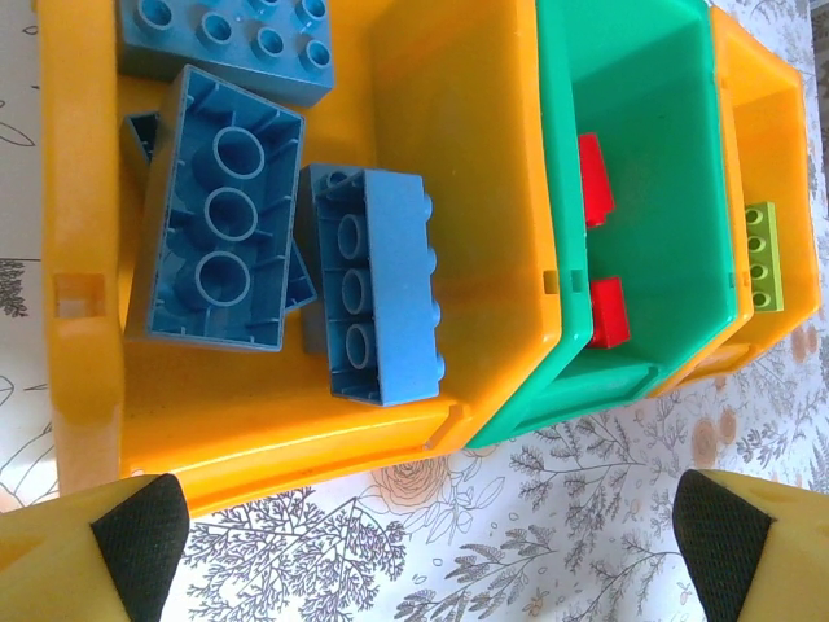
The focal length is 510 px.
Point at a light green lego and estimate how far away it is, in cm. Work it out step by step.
Position in the image: (764, 257)
Opposite edges: (759, 202), (769, 312)
Size in the image = sqrt((769 - 759)^2 + (312 - 202)^2) = 110 px
Real size ≈ 6.4 cm
Distance = focal length * real size / size in the image = 510 * 6.4 / 110 = 29.7 cm
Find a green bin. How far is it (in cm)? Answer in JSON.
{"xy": [648, 78], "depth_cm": 23.6}
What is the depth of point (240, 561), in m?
0.17
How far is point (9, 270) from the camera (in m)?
0.13
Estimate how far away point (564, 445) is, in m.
0.27
